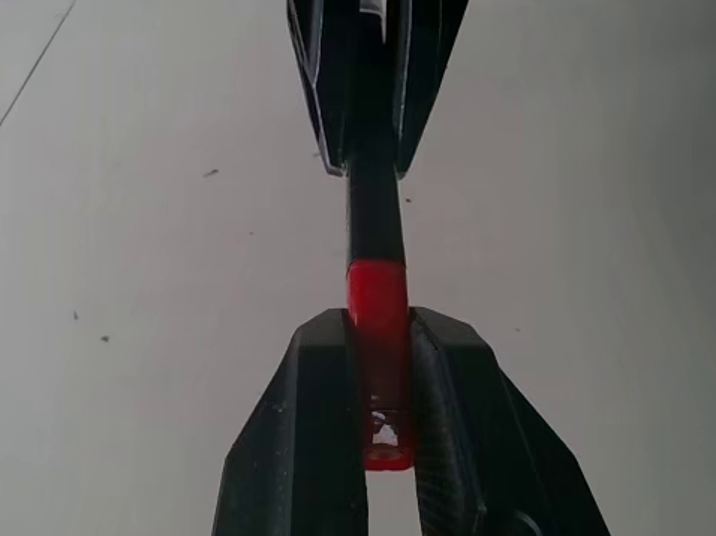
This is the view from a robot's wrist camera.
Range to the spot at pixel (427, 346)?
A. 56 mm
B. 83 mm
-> B
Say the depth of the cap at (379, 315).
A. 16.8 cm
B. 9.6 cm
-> B
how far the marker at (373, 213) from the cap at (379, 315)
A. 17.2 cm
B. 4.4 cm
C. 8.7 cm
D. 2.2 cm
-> D
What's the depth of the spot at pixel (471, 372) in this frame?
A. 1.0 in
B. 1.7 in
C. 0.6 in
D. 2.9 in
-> D
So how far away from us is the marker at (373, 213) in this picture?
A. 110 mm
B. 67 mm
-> A
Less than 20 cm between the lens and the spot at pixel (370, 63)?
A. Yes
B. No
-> A
